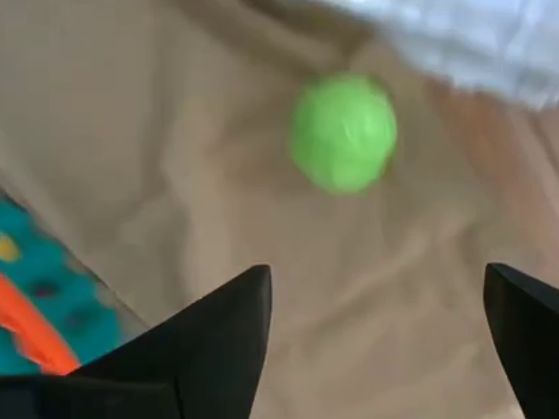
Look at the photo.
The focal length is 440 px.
Input: the green ball at (342, 130) how wide
Report lengths in cm. No need to be exact. Tell me briefly.
Output: 5 cm or so.
Input: depth of the green ball at (342, 130)
Report lengths in cm. No need to be exact. Tell me briefly.
Output: 19 cm, roughly.
